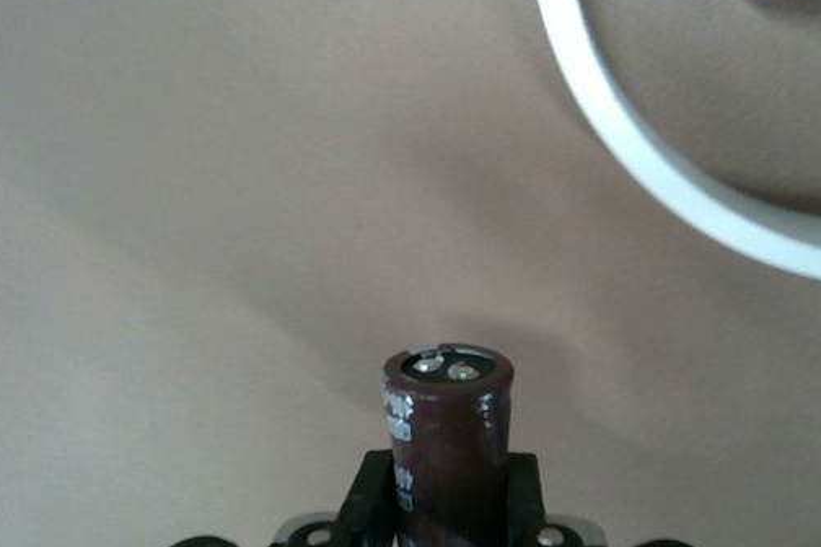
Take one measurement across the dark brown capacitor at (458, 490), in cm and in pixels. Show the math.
Real size ≈ 2.5 cm
Opposite edges: (396, 490), (507, 490)
Size in pixels = 507 − 396 = 111 px
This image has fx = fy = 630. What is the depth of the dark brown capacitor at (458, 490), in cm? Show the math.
Distance from the camera = focal length × real size ÷ size in pixels = 630 × 2.5 ÷ 111 = 14.2 cm
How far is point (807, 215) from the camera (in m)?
0.154
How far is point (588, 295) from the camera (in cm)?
17.5
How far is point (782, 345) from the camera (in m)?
0.169
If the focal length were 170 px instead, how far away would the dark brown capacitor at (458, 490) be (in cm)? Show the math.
Distance from the camera = focal length × real size ÷ size in pixels = 170 × 2.5 ÷ 111 = 3.8 cm
